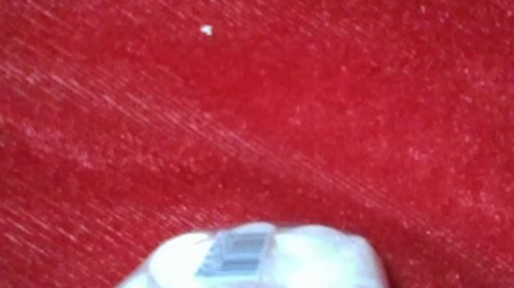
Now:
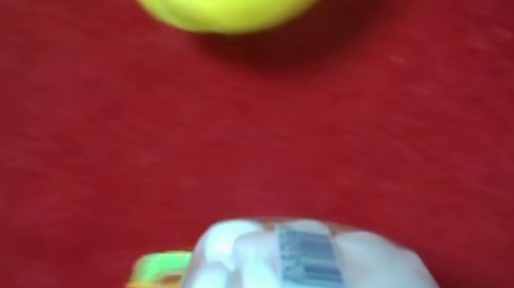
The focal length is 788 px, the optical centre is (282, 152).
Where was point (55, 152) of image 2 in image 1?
out of view
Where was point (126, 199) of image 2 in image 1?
out of view
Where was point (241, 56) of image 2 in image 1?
out of view
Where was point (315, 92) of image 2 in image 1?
out of view
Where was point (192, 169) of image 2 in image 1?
out of view
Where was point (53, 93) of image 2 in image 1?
out of view
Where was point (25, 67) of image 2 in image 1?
out of view
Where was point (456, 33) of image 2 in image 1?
out of view
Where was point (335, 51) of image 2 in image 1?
out of view
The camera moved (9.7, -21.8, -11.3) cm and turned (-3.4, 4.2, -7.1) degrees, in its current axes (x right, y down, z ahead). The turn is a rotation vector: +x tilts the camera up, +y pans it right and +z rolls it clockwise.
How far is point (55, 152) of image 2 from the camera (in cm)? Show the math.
Same point in image 1: out of view, so can't triangulate
Estimated depth ≈ 22.4 cm
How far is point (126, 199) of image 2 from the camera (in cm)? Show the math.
Same point in image 1: out of view, so can't triangulate
Estimated depth ≈ 22.6 cm
